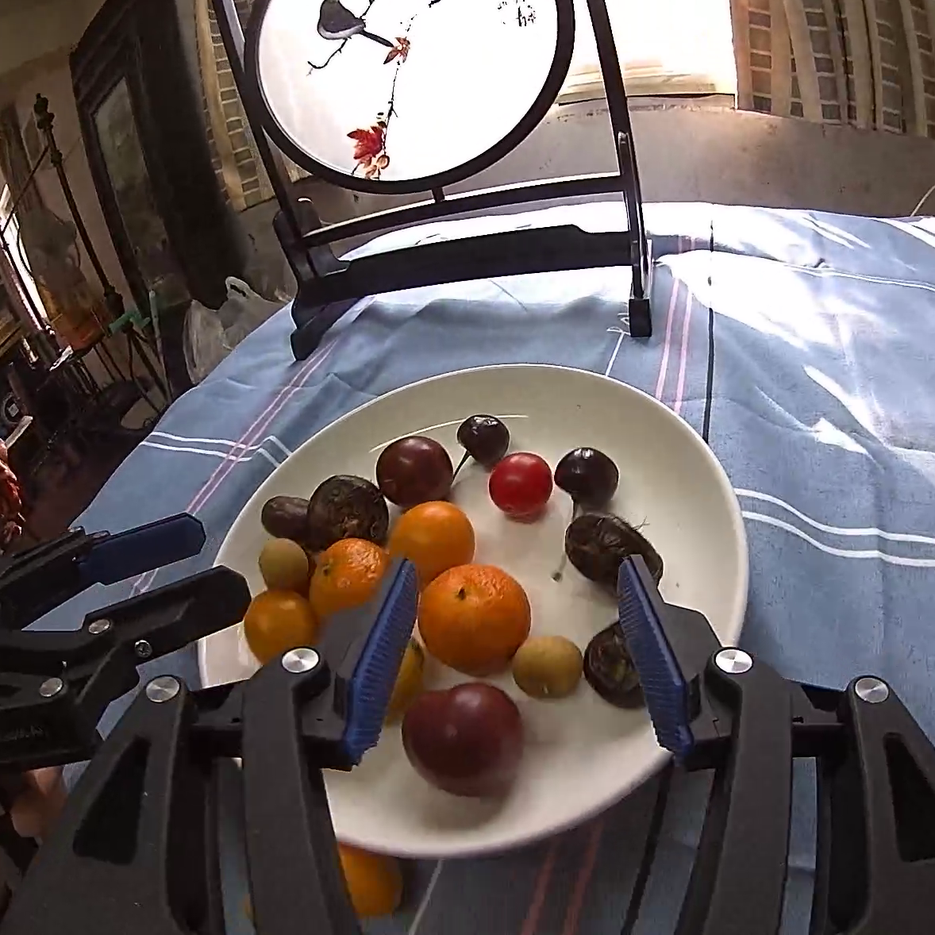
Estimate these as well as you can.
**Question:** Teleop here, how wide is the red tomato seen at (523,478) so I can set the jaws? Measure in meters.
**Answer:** Approximately 0.029 meters

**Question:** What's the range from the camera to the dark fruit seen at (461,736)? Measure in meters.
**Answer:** Approximately 0.131 meters

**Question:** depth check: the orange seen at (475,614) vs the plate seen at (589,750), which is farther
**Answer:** The orange

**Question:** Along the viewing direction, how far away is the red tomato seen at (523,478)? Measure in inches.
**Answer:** Approximately 9.0 inches

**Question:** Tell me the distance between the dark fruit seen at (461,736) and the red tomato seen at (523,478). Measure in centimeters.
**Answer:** Approximately 12.3 centimeters

